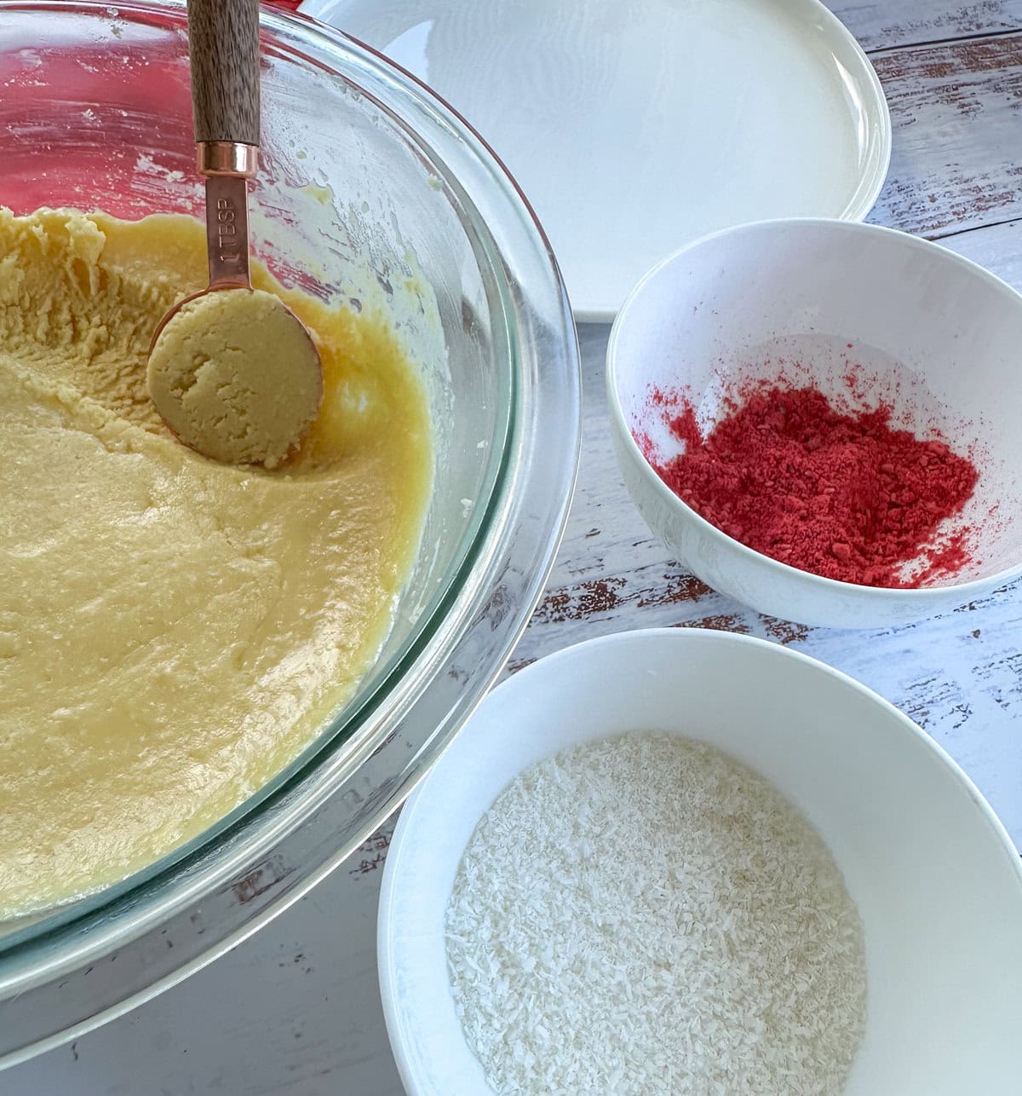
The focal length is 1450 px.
Question: Range to the surface at 536,481? (Unit: m) Leave out the unit.
Answer: 0.281

Question: Camera-to-crushed red powder clump range? (Unit: m) Leave out the unit.
Answer: 0.336

Question: 0.2 m — is the scoop of dough in spoon closer than that to the camera? True or false?
Answer: false

Question: Need depth of the surface at 592,498 from the camera. (Unit: m) Leave out the unit.
Answer: 0.356

